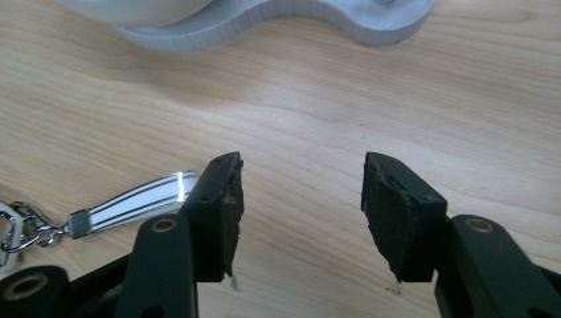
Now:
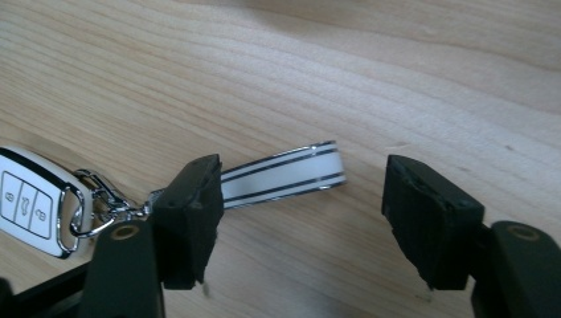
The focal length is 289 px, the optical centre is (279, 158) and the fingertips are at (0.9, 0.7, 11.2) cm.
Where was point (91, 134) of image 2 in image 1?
[28, 174]
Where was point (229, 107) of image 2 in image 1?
[132, 151]
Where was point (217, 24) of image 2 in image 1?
[126, 94]
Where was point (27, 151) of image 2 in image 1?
out of view
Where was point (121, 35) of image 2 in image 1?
[56, 101]
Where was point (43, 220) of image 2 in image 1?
out of view
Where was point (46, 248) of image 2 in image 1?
out of view
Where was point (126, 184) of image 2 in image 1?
[53, 211]
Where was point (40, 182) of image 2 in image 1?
out of view
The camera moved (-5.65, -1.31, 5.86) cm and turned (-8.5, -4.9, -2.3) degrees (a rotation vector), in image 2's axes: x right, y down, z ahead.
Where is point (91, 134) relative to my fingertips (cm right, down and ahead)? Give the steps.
Match in image 1: (28, 174)
Lens distortion: small, but the point shifts too little to triangulate reliably
Depth ≈ 15.2 cm
Right of the camera = (x - centre x) × depth / focal length = (91 - 279) × 15.2 / 289 = -9.9 cm
Down from the camera = (y - centre y) × depth / focal length = (134 - 158) × 15.2 / 289 = -1.3 cm
From the fingertips = (right, down, depth) - fingertips = (-9.9, -1.3, 15.2) - (0.9, 0.7, 11.2) = (-10.8, -2.0, 4.0) cm
Between the fingers? no
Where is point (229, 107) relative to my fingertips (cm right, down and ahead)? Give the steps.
Match in image 1: (132, 151)
Lens distortion: small
Corrected for the turn = (132, 151) rotated by (8.5, 4.9, 2.3) degrees = (161, 103)
Shift in x = 161 - 229 = -68 px
Pixels from centre = 161 - 279 = -118 px
Depth = (focal length × move right - pixels from centre × move ahead) / shift = (289 × (-5.65) - (-118) × 5.86) / (-68) = (-1632.85 - (-691.48)) / (-68) = -941.37 / (-68) = 13.8 cm
Right of the camera = (x - centre x) × depth / focal length = (229 - 279) × 13.8 / 289 = -2.4 cm
Down from the camera = (y - centre y) × depth / focal length = (107 - 158) × 13.8 / 289 = -2.4 cm
From the fingertips = (right, down, depth) - fingertips = (-2.4, -2.4, 13.8) - (0.9, 0.7, 11.2) = (-3.3, -3.1, 2.6) cm
Between the fingers? no
